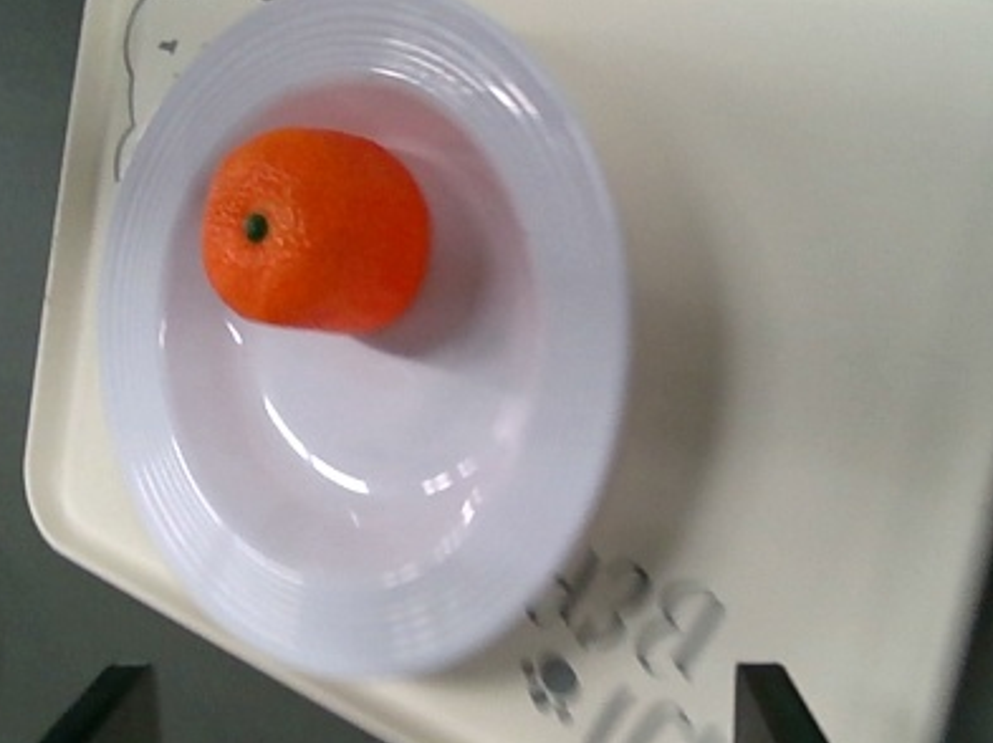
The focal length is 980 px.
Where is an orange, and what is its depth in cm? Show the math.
Position in the image: (314, 231)
Edges: (203, 219), (430, 240)
Apparent span = √((430 - 203)² + (240 - 219)²) = 228 px
Real span ≈ 7.0 cm
Depth = focal length × real span / apparent span = 980 × 7.0 / 228 = 30.1 cm
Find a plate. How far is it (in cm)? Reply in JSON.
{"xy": [438, 504], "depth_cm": 32.9}
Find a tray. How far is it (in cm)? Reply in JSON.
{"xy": [865, 248], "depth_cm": 25.9}
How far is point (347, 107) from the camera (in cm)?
33.0
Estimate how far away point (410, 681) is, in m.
0.336
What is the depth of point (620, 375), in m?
0.274
